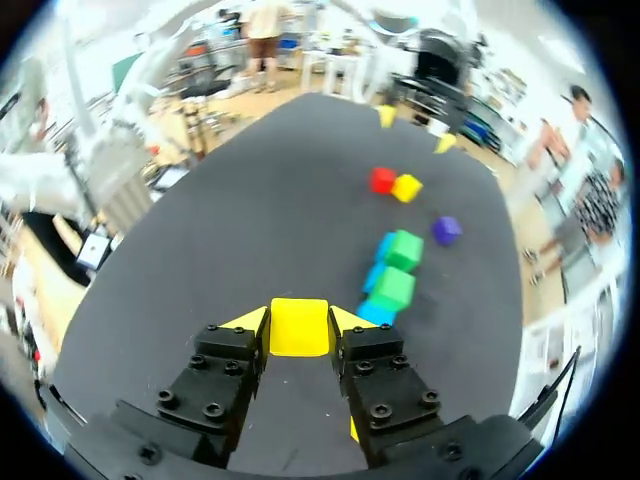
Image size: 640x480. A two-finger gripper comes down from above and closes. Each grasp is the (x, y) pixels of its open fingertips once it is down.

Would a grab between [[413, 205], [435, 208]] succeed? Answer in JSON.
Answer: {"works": false, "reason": "misses"}

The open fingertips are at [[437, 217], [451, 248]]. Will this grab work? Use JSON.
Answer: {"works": true}

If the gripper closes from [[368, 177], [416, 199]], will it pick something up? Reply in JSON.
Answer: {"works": true}

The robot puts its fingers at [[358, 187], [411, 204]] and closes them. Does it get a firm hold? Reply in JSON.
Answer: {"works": false, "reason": "slips"}

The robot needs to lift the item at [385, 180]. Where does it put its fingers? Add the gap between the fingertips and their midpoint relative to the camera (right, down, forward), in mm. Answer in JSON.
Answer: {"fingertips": [[368, 178], [417, 196]], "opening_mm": 90, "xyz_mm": [143, -76, 322]}

